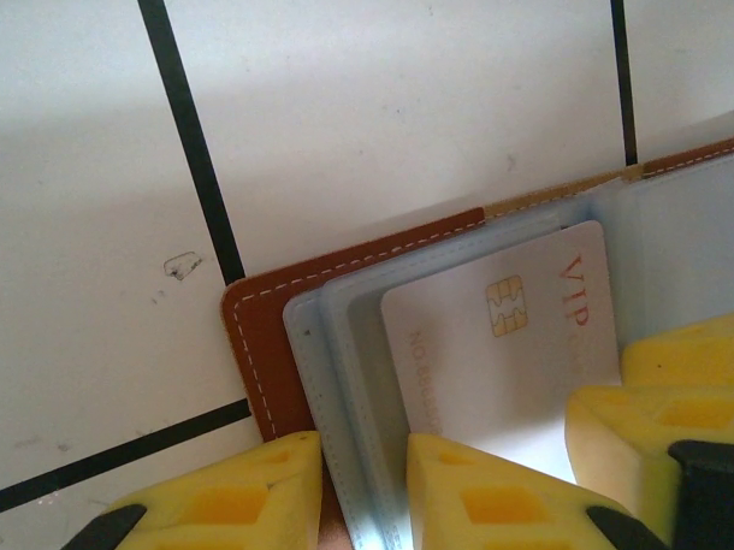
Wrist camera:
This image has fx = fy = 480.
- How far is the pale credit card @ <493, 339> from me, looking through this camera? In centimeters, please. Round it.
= 10
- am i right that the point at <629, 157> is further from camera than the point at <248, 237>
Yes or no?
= yes
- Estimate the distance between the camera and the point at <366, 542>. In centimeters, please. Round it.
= 10
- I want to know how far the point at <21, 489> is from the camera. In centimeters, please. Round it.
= 8
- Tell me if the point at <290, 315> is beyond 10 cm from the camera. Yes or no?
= no
